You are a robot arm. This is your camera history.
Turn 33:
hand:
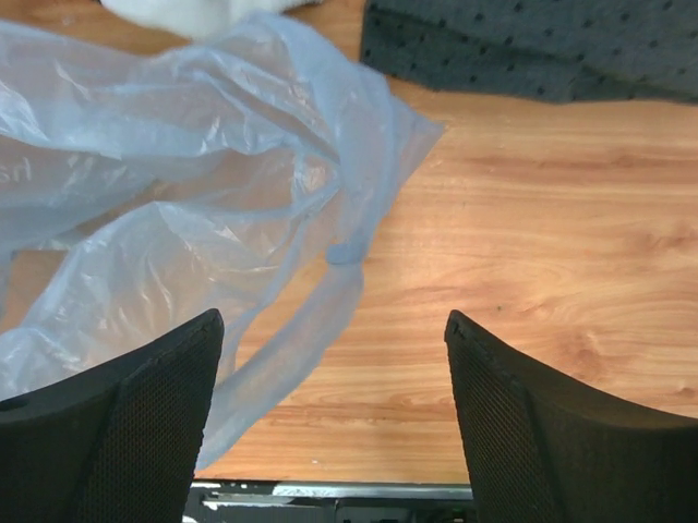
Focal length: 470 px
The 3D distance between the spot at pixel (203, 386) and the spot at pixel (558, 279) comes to 28.3cm.
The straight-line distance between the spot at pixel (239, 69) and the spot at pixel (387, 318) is 19.5cm.
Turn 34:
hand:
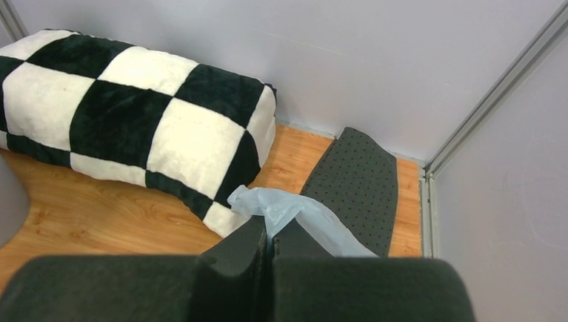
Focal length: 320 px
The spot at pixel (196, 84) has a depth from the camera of 63.5cm.
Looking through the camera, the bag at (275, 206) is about 12.3cm away.
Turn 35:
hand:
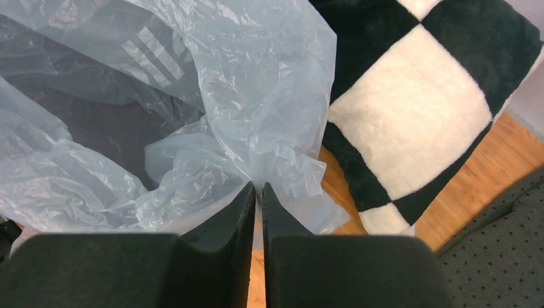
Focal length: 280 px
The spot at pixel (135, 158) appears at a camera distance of 29.2cm.
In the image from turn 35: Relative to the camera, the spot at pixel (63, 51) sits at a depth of 22.1cm.
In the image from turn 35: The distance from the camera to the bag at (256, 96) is 16.1cm.
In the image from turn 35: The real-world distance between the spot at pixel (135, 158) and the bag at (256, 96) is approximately 19.3cm.
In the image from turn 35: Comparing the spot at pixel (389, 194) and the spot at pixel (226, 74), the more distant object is the spot at pixel (389, 194).
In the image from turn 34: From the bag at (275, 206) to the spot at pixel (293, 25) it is 63.8cm.
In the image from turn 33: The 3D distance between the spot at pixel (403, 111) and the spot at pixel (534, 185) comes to 10.5cm.
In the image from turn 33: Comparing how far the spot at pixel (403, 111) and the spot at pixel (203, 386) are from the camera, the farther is the spot at pixel (403, 111).
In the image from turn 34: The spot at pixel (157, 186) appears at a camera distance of 62.1cm.
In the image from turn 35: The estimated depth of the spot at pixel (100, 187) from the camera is 15.7cm.
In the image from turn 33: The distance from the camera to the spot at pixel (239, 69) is 27.1cm.
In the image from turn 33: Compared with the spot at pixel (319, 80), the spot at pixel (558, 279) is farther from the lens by 6.5cm.
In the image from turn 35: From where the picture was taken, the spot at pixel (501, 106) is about 33.3cm away.
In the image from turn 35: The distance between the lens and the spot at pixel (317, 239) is 3.3cm.
